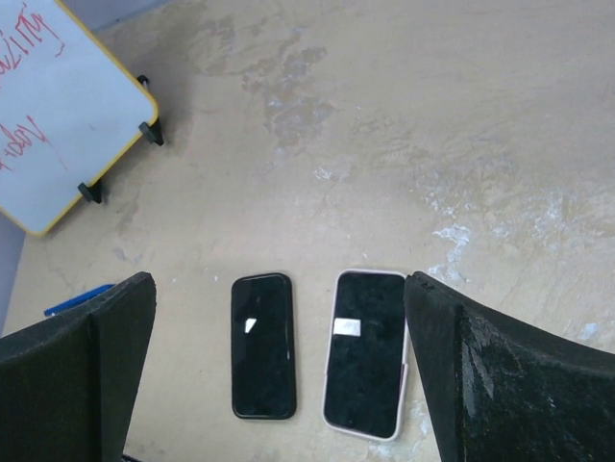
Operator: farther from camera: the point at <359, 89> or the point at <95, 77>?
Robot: the point at <95, 77>
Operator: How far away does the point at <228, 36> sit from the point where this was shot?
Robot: 0.606 m
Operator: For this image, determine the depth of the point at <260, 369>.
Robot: 0.436 m
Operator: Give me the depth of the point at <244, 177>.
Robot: 0.526 m
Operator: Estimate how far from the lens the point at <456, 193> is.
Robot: 0.399 m
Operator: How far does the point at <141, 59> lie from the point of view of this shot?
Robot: 0.697 m
